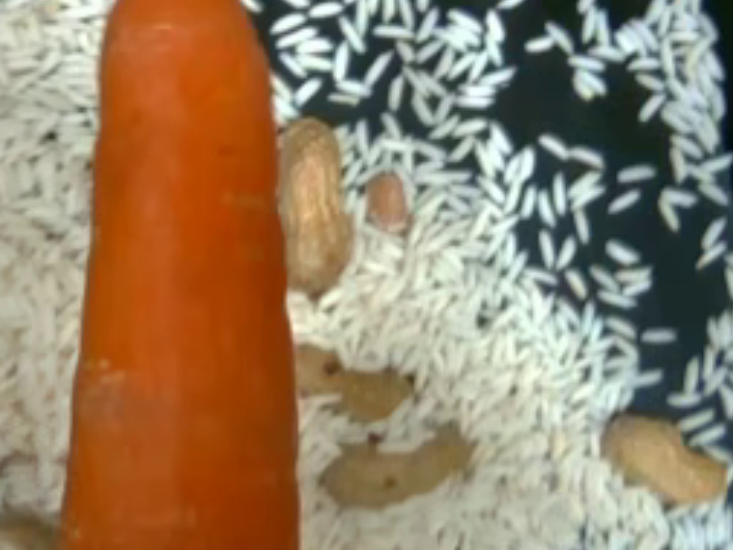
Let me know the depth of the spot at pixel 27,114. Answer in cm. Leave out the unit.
15.7
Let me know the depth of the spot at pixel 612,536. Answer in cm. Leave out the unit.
18.1
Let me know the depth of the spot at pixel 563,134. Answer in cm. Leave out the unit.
18.6
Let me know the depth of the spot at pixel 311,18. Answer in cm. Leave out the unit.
17.4
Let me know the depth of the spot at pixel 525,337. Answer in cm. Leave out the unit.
17.9
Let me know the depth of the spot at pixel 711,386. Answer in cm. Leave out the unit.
18.9
